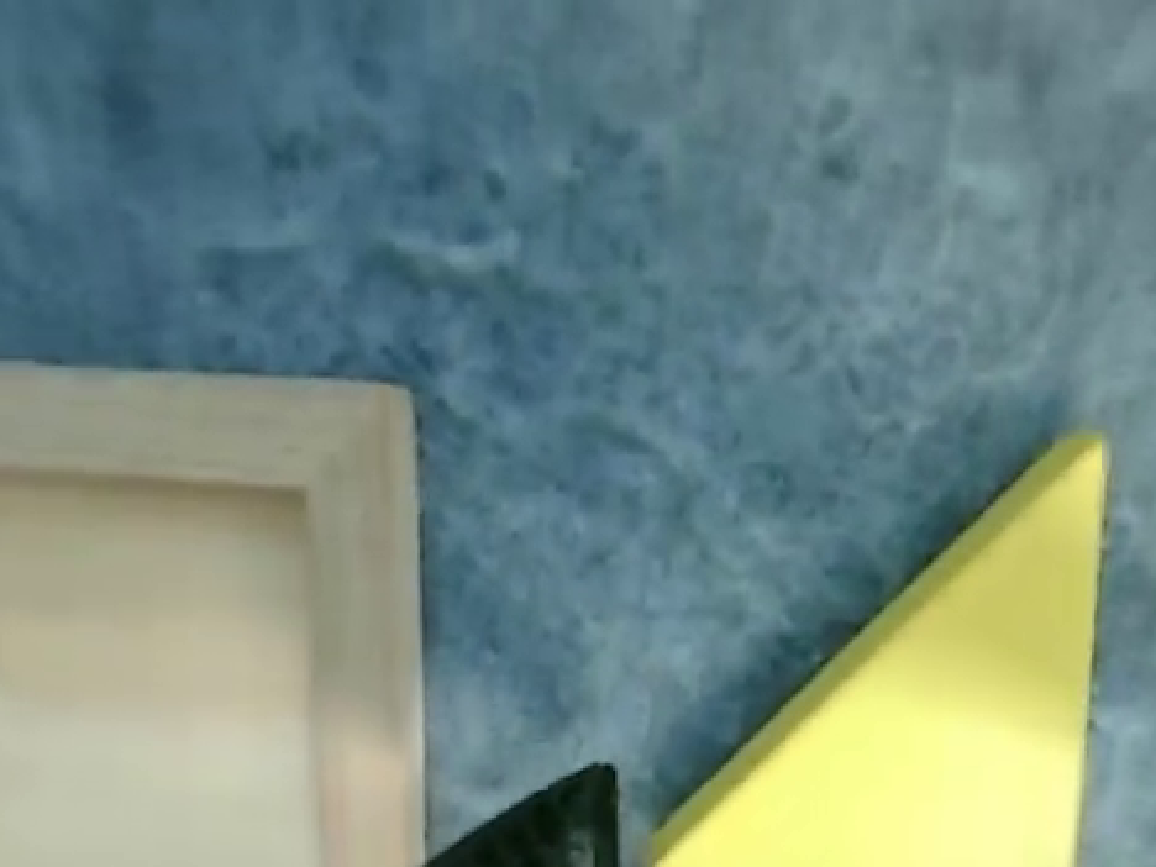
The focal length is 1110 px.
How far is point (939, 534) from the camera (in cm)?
12.4
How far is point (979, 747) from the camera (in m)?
0.12
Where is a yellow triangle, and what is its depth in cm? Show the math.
Position in the image: (925, 828)
Endpoints: (708, 782), (1080, 810)
Span in the image = √((1080 - 708)² + (810 - 782)²) = 373 px
Actual span ≈ 4.2 cm
Depth = focal length · actual span / span in the image = 1110 · 4.2 / 373 = 12.5 cm
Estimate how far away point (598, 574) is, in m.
0.13
